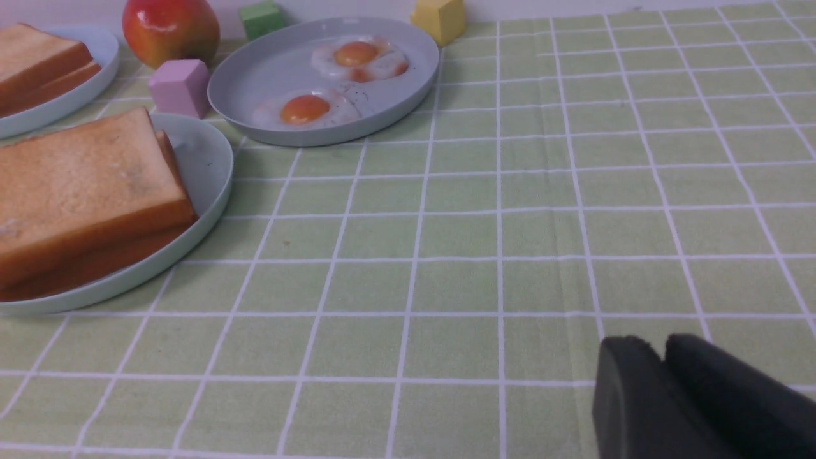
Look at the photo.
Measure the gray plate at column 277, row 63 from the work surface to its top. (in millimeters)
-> 19 mm
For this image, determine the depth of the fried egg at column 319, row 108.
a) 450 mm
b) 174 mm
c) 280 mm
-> a
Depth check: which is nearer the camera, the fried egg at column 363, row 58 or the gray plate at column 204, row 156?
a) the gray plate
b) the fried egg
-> a
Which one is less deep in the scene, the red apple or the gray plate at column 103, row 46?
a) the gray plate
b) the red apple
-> b
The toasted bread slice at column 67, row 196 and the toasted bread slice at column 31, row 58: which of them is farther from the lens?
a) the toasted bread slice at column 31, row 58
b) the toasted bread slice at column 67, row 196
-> a
